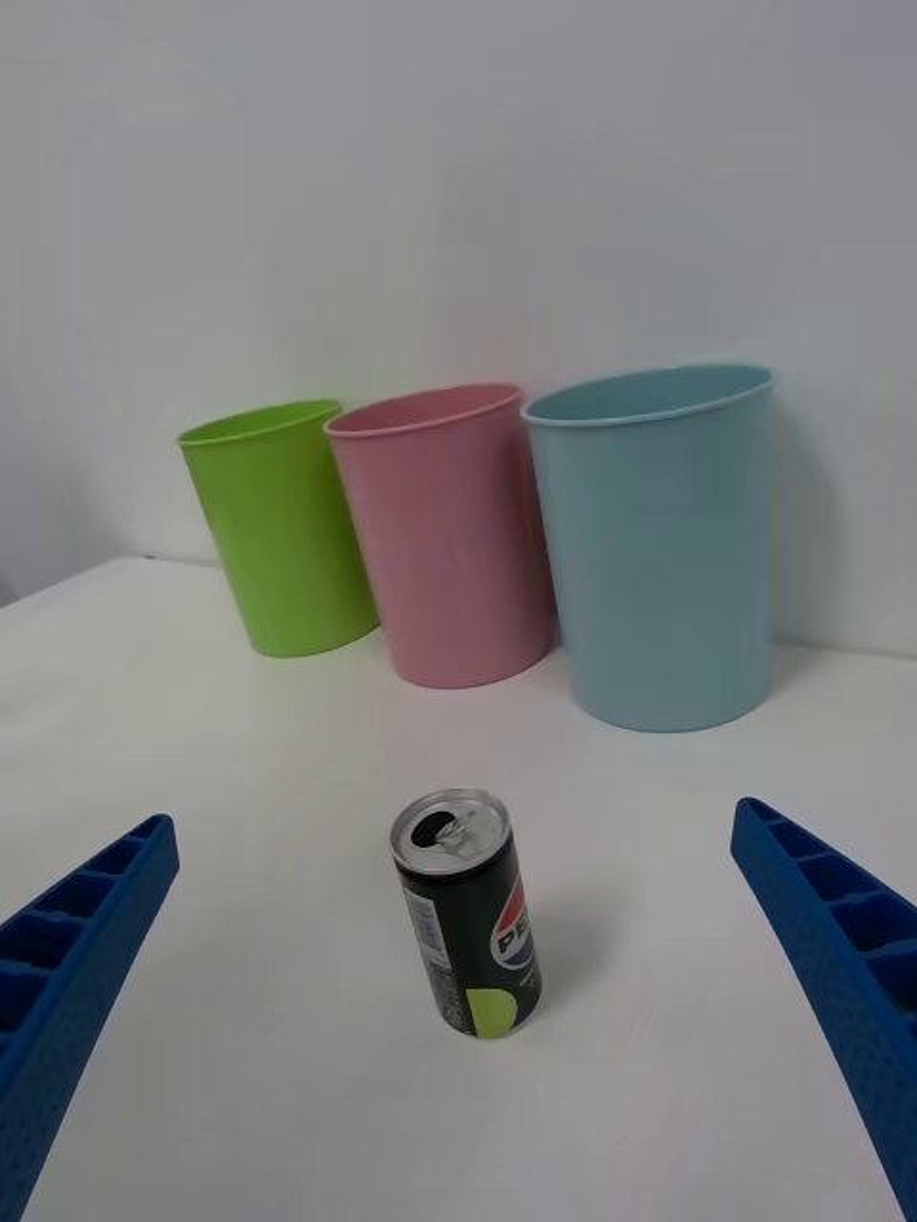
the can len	11.4 cm.
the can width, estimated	4.9 cm.
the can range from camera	30.6 cm.
